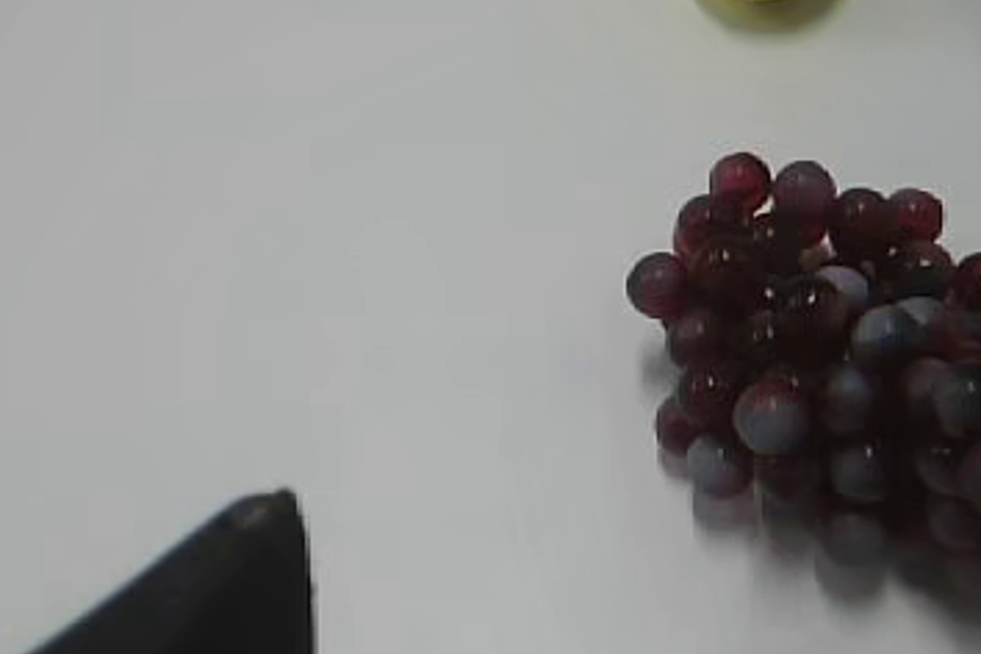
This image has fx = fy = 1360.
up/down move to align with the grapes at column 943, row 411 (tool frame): down by 7.9 cm
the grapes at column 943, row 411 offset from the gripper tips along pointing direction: 18.5 cm
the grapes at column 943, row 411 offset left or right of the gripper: right by 6.0 cm
